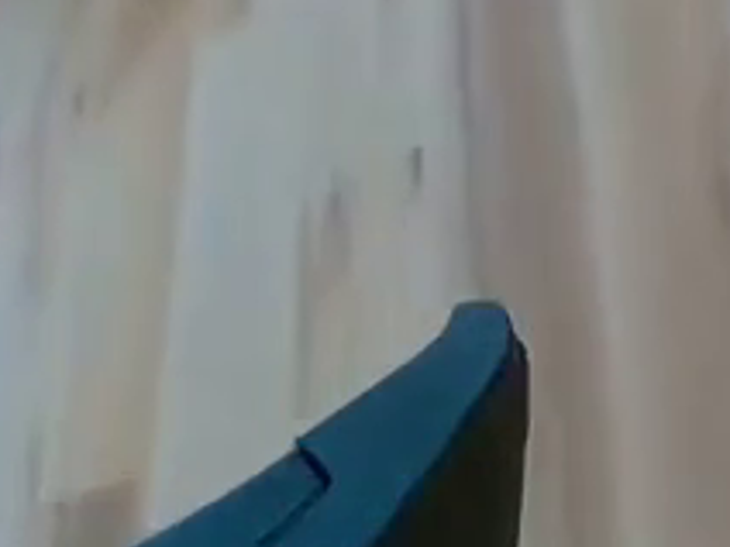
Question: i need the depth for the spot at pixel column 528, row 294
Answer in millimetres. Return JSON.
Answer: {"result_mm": 283}

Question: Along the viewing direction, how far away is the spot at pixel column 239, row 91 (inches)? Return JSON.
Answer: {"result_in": 14.5}

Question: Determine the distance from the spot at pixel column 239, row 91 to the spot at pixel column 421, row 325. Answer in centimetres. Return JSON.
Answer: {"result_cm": 11.5}

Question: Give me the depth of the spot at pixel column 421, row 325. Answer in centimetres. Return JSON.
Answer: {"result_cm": 29.6}

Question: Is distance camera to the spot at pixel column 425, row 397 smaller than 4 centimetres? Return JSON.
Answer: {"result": false}

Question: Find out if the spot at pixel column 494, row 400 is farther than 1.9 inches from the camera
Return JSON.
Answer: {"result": true}

